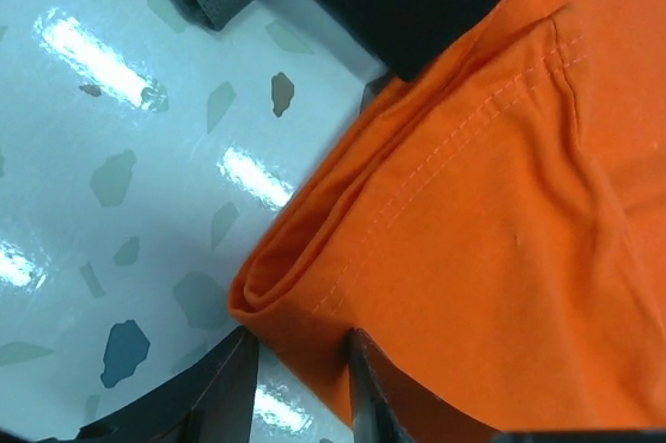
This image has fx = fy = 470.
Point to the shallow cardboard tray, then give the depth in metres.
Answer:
not in the image
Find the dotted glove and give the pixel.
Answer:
not visible
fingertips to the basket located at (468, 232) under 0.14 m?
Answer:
not in frame
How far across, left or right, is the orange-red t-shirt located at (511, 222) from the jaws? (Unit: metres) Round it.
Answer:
0.08 m to the right
